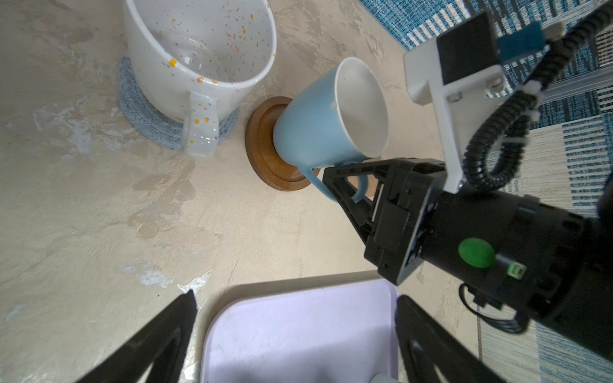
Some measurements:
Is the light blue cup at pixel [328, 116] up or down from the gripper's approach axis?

up

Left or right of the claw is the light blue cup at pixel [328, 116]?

right

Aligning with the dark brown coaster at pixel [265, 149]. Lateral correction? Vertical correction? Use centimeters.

left: 3.0 cm; up: 1.2 cm

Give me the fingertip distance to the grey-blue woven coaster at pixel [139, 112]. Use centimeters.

approximately 19.4 cm

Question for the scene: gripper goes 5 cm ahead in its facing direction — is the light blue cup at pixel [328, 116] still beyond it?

yep

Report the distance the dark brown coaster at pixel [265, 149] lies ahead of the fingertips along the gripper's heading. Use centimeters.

approximately 17.4 cm

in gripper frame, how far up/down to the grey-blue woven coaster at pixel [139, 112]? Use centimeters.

up: 5.7 cm

